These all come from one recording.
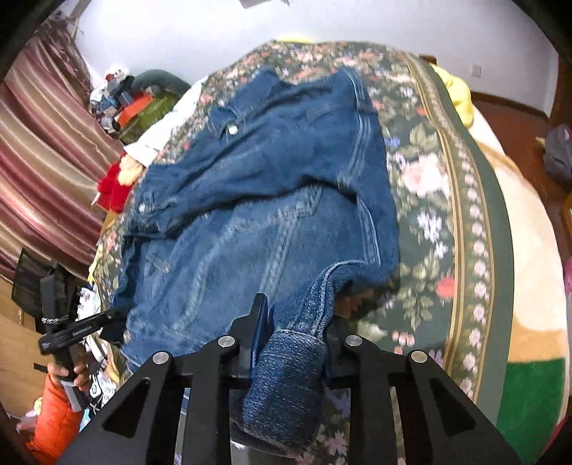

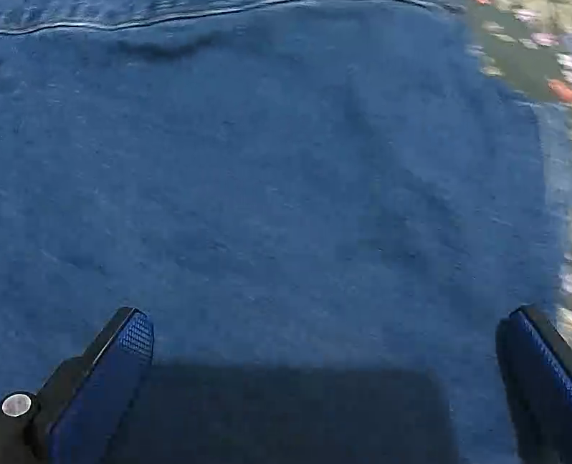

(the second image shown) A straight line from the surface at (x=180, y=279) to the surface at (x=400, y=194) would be 8 centimetres long.
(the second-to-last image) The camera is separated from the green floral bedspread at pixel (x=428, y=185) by 19 centimetres.
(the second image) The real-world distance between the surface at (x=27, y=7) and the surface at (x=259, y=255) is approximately 18 centimetres.
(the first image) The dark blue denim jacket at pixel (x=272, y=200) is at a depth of 24 centimetres.
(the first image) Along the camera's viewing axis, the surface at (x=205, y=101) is 57 centimetres out.
